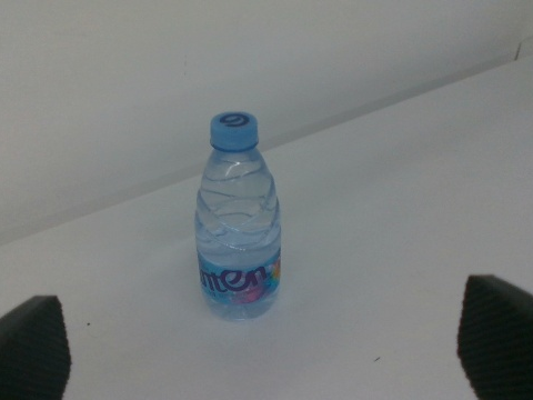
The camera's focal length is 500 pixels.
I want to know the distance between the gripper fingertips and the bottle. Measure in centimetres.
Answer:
23.3 cm.
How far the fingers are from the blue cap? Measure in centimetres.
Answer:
21.9 cm.
